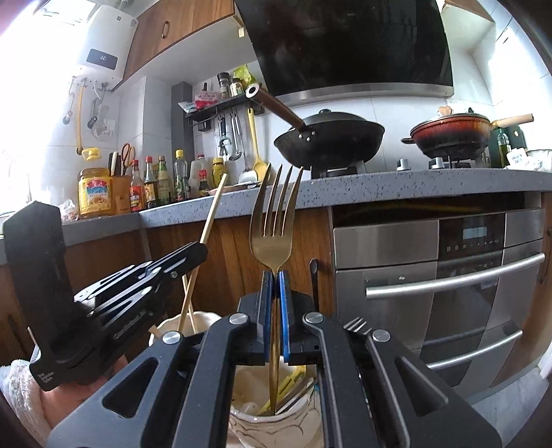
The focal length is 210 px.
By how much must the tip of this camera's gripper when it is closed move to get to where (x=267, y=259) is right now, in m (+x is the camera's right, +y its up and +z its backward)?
(-0.005, 0.015, -0.005)

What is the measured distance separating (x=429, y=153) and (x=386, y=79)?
40.3cm

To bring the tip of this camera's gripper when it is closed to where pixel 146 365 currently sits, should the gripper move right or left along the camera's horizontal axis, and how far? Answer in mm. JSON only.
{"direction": "left", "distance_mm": 44}

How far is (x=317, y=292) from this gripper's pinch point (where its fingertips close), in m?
0.255

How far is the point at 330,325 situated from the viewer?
0.074 meters

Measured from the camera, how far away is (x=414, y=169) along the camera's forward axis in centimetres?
75.3

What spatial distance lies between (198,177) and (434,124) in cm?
92.9

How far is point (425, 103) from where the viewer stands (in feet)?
2.193

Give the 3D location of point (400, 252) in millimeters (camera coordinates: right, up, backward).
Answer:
(220, -45, -319)

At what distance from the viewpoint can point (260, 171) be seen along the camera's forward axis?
0.941 meters

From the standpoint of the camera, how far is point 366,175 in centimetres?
29.5

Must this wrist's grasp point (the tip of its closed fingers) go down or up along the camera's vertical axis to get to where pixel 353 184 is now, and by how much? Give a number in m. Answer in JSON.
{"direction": "up", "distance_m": 0.100}

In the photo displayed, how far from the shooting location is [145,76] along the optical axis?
0.756m

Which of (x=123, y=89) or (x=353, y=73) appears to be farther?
(x=123, y=89)

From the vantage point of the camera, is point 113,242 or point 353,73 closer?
point 113,242

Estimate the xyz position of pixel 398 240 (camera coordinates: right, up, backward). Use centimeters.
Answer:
(21.5, -2.4, -31.8)

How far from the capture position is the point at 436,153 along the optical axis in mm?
493

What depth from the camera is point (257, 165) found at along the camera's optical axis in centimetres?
94.2

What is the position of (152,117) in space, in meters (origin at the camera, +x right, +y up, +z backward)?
(-0.614, 0.553, -0.851)

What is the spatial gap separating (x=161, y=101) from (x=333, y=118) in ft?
3.152

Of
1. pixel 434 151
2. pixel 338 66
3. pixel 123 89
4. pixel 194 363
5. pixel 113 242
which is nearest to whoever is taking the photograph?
pixel 194 363

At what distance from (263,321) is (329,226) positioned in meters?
0.297

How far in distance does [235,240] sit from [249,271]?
69 millimetres

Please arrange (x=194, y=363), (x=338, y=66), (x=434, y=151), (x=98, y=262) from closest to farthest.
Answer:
(x=194, y=363)
(x=98, y=262)
(x=434, y=151)
(x=338, y=66)

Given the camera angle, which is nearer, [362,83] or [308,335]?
[308,335]

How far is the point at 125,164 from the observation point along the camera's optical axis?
2.598 feet

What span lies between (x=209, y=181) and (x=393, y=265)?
843 mm
